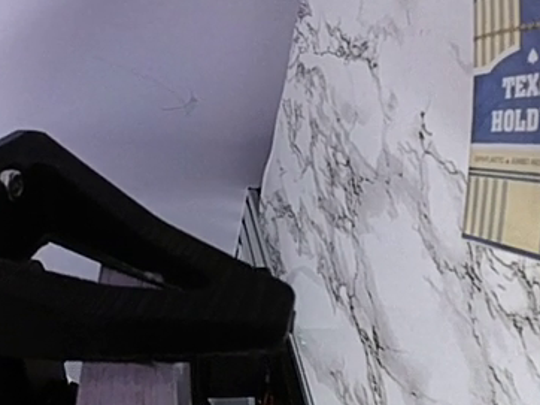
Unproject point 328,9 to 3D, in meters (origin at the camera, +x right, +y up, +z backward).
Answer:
(0.047, 0.145, -0.370)

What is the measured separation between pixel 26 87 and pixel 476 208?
1.534 ft

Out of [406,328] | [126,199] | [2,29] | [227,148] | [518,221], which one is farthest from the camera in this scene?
[227,148]

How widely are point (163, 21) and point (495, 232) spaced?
0.407m

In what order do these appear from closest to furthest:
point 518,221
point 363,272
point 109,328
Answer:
point 109,328, point 518,221, point 363,272

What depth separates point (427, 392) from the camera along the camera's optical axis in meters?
0.220

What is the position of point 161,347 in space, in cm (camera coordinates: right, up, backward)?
(-1.7, -2.3, -7.9)

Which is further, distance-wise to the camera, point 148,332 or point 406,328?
point 406,328

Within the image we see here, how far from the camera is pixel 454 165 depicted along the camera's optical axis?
21.5 cm

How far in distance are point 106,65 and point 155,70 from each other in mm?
51

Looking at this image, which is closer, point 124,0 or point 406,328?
point 406,328

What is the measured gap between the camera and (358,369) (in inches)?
11.49

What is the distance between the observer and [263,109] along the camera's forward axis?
548 mm

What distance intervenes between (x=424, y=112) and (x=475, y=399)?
133mm

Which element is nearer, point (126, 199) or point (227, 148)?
point (126, 199)

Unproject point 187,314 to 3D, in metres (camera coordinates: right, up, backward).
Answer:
(-0.013, -0.018, -0.080)

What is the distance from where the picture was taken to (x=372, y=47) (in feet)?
0.979

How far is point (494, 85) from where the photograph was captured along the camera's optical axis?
0.526 feet

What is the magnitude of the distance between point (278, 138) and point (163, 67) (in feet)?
0.452

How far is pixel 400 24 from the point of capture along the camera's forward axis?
0.864 feet

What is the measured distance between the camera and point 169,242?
0.099m

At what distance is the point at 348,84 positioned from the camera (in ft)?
1.094

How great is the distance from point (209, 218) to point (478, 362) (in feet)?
1.530
